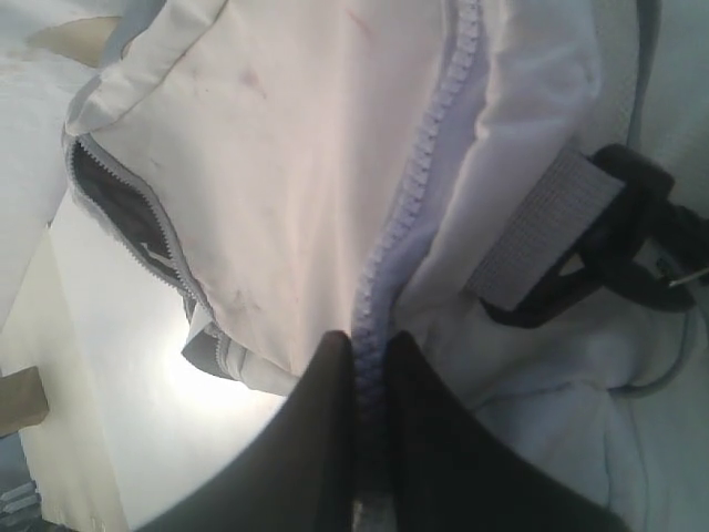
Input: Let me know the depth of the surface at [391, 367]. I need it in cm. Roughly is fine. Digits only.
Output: 10
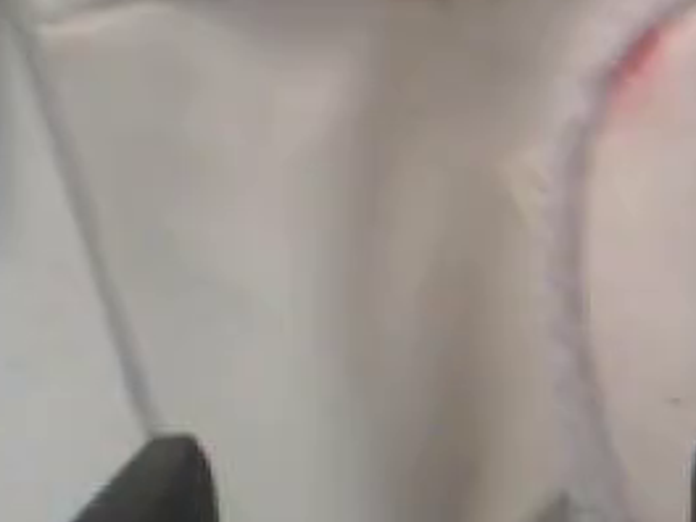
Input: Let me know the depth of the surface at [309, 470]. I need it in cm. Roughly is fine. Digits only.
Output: 20
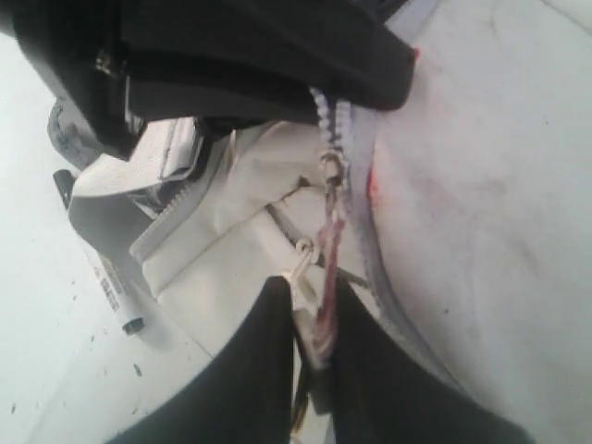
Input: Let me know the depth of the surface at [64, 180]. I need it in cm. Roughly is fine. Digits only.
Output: 34
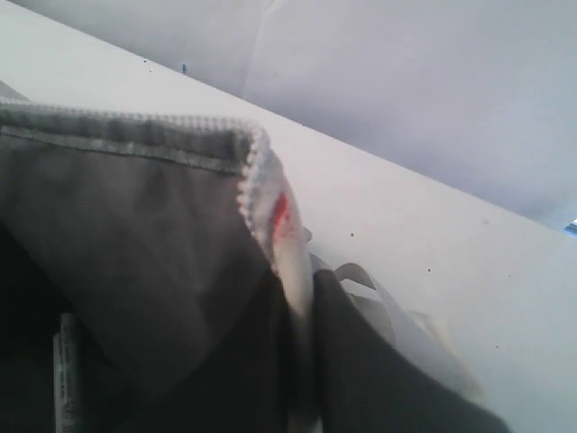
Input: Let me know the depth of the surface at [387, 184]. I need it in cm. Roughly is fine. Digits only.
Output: 49
